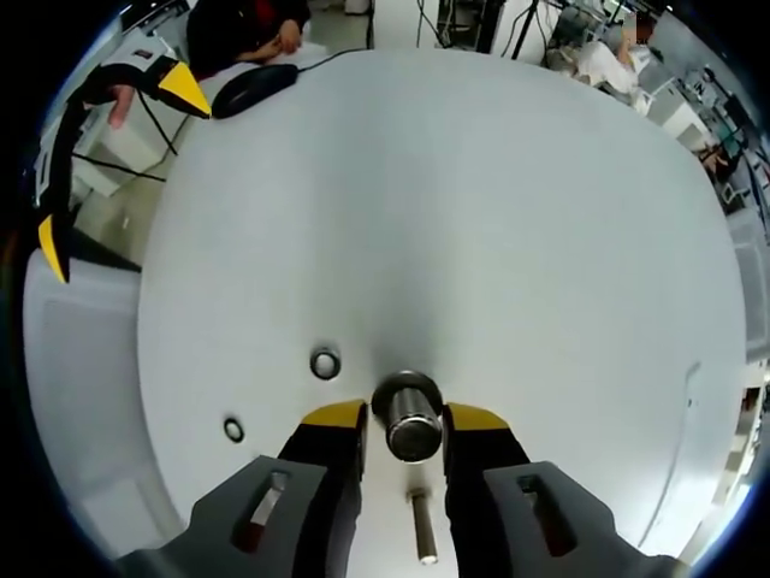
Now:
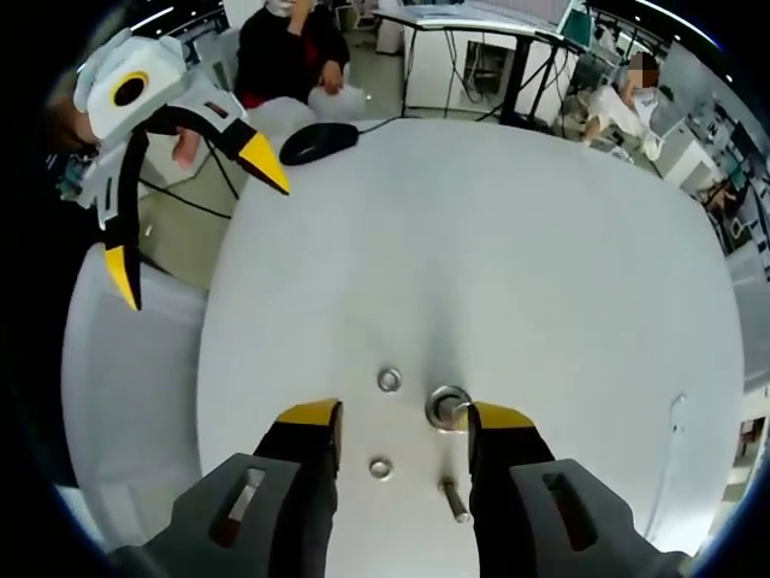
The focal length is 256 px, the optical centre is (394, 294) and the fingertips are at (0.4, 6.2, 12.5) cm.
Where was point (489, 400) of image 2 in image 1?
[462, 399]
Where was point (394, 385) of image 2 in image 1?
[333, 371]
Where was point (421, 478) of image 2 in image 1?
[390, 487]
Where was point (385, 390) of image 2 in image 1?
[322, 376]
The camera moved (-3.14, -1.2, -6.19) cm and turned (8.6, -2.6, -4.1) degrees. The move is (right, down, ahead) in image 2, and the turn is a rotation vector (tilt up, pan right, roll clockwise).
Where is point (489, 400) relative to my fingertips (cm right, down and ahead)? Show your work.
Same point in image 1: (462, 399)
Lens distortion: too large to triangulate
Depth ≈ 18.9 cm
Right of the camera ≈ 7.8 cm
Down from the camera ≈ 8.8 cm
From the fingertips = (right, down, depth) - fingertips = (7.8, 8.8, 18.9) - (0.4, 6.2, 12.5) = (7.4, 2.6, 6.4) cm
If I closed now, would that point be between the fingertips? no
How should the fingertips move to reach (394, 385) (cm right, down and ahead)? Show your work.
Same point in image 1: (333, 371)
Lens distortion: small
Corrected for the turn = (333, 371) rotated by (-8.6, 2.6, 4.1) degrees = (335, 410)
Parallax in x = 335 - 394 = -59 px
Pixels from centre = 335 - 394 = -59 px
Depth = (focal length × move right - pixels from centre × move ahead) / parallax = (256 × (-3.14) - (-59) × (-6.19)) / (-59) = (-803.84 - 365.21) / (-59) = -1169.05 / (-59) = 19.8 cm
Right of the camera ≈ 0.0 cm
Down from the camera ≈ 7.4 cm
From the fingertips = (right, down, depth) - fingertips = (0.0, 7.4, 19.8) - (0.4, 6.2, 12.5) = (-0.4, 1.2, 7.3) cm
If I closed now, would that point be between the fingertips? no
